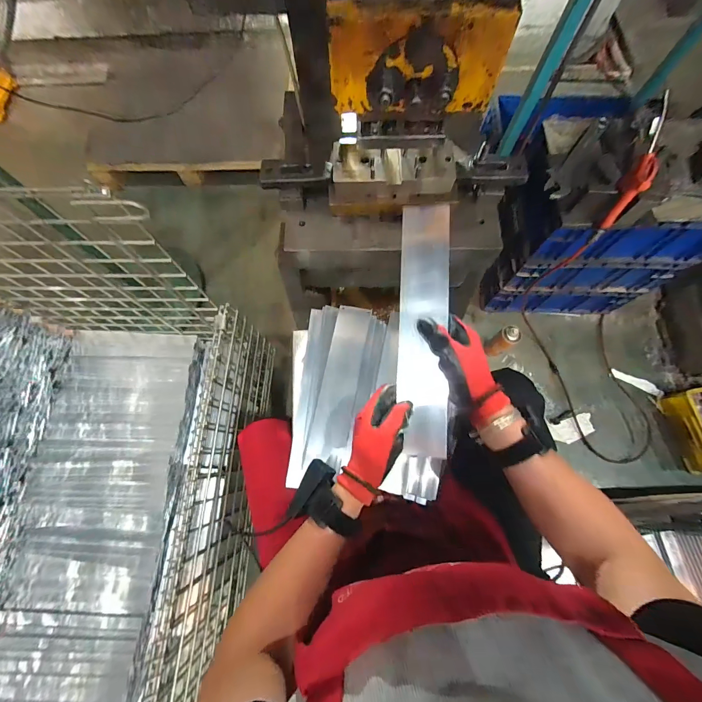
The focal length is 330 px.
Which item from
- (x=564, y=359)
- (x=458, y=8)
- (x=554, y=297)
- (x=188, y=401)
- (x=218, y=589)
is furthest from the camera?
(x=564, y=359)

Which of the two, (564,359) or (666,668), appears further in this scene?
(564,359)

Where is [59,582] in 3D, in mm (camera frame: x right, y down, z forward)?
(-753, 598, 861)

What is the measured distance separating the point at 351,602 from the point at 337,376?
1.209 feet

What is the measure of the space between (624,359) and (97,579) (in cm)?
181.9

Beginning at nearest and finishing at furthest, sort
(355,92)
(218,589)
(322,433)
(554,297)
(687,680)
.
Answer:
(687,680), (355,92), (322,433), (218,589), (554,297)

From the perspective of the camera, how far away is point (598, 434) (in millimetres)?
1188

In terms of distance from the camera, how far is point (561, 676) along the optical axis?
19.3 cm

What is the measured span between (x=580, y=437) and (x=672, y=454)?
32.5cm

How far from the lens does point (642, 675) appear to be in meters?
0.187

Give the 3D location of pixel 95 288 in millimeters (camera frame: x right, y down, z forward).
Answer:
(-508, -124, 665)

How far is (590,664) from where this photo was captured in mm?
196

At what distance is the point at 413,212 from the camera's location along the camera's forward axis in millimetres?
457

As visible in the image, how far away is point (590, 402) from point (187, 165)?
1.808 m

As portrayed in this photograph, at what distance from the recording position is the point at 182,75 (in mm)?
1552

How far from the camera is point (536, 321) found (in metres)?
1.232

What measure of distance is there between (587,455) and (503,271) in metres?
0.660

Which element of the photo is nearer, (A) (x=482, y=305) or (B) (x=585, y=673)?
(B) (x=585, y=673)

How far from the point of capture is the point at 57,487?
0.846 metres

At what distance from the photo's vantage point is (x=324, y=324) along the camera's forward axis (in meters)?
0.642

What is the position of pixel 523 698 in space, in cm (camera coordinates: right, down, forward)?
(9.8, 19.8, 19.0)

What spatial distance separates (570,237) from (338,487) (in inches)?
34.20
